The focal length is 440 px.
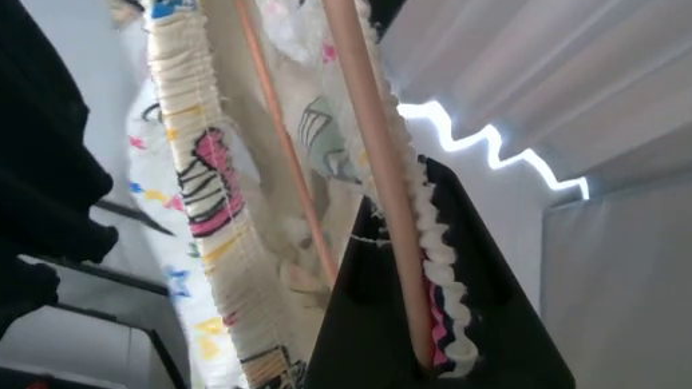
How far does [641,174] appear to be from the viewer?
116.9 centimetres

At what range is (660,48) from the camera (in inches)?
31.97

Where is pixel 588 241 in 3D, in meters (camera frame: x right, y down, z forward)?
(0.726, 0.141, 1.250)

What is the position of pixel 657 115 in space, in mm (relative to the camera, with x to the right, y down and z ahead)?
(747, -189, 977)

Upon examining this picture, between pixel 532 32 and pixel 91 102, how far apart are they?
1063 millimetres

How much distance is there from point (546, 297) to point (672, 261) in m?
0.376

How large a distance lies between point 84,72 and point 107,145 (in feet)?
0.647

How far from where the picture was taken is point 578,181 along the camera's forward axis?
1.343 m

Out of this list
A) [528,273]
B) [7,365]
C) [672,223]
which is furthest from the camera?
[528,273]

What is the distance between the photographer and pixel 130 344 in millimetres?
786

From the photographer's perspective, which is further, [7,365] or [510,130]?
[510,130]

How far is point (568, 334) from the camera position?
3.913 feet

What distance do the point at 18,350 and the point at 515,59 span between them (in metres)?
1.112

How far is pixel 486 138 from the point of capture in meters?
1.343

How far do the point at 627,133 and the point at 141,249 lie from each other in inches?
49.22

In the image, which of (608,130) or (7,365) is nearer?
(7,365)

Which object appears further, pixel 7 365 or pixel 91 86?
pixel 91 86

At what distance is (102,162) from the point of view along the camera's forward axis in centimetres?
108.7

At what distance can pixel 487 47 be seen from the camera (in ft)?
3.216

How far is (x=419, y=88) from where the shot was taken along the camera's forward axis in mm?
1214

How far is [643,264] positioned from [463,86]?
0.663m

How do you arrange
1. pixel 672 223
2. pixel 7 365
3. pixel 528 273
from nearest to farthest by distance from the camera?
pixel 7 365 < pixel 672 223 < pixel 528 273

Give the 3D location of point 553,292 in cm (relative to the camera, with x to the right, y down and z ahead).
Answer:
(63.2, 29.8, 128.3)
